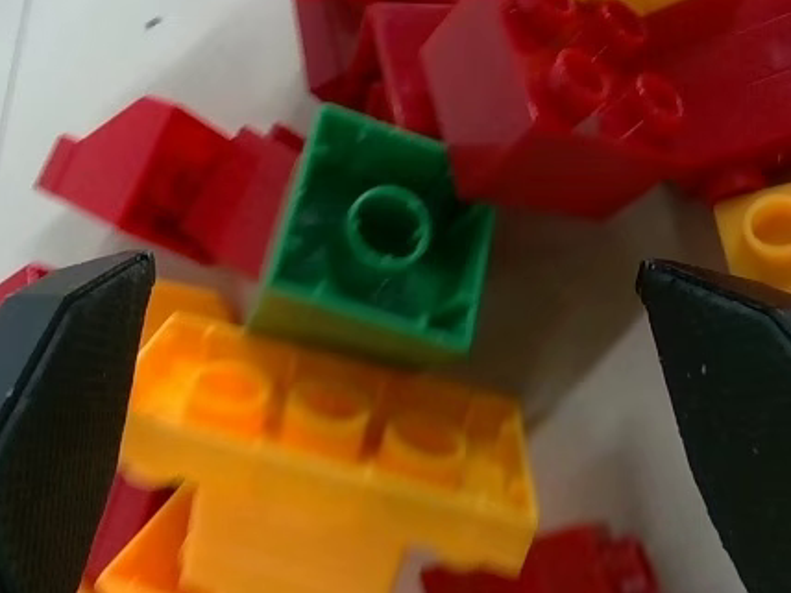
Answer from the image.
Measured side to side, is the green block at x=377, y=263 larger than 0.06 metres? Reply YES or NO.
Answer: NO.
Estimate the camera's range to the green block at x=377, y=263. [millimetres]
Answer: That's 102 millimetres.
